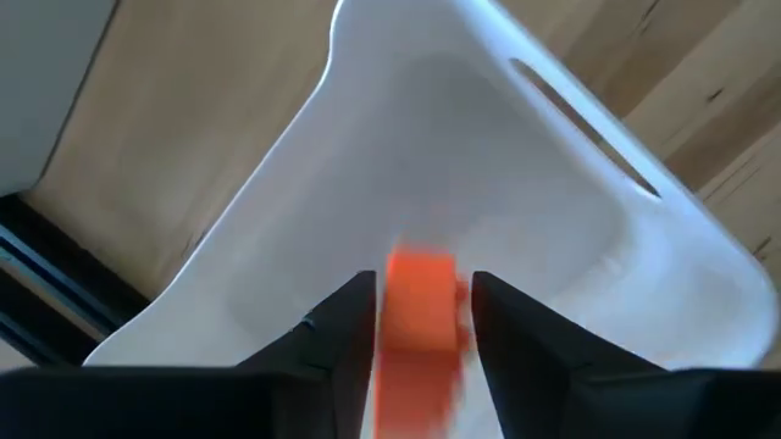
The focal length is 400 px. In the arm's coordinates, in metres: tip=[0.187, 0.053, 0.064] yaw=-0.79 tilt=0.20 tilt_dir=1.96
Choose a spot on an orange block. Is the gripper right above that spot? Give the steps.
Orange block: at (421, 293)
Where the gripper would land: (429, 292)
Offset right in the picture: about -0.001 m
Offset up in the picture: about 0.001 m
Picture right, in the arm's axes = (cos(yaw), sin(yaw)) = (cos(-0.79), sin(-0.79)) = (0.704, -0.710)
Picture up, in the arm's axes = (-sin(yaw), cos(yaw)) = (0.710, 0.704)
Move = offset right * picture right + offset up * picture up = -0.001 * (0.704, -0.710) + 0.001 * (0.710, 0.704) = (0.000, 0.001) m
Target = tip + move = (0.187, 0.053) + (0.000, 0.001) = (0.187, 0.054) m
Distance to move = sqrt(0.000^2 + 0.001^2) = 0.001 m
Lined up (within 0.02 m)? 0.001 < 0.02, so yes
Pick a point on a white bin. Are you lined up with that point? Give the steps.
White bin: at (549, 207)
Where the gripper would land: (429, 292)
Offset right in the picture: about 0.045 m
Offset up in the picture: about 0.007 m
Picture right, in the arm's axes = (cos(yaw), sin(yaw)) = (cos(-0.79), sin(-0.79)) = (0.704, -0.710)
Picture up, in the arm's axes = (-sin(yaw), cos(yaw)) = (0.710, 0.704)
Move = offset right * picture right + offset up * picture up = 0.045 * (0.704, -0.710) + 0.007 * (0.710, 0.704) = (0.037, -0.027) m
Target = tip + move = (0.187, 0.053) + (0.037, -0.027) = (0.224, 0.026) m
Distance to move = sqrt(0.037^2 + (-0.027)^2) = 0.046 m
Lined up (within 0.02 m)? 0.046 >= 0.02, so no
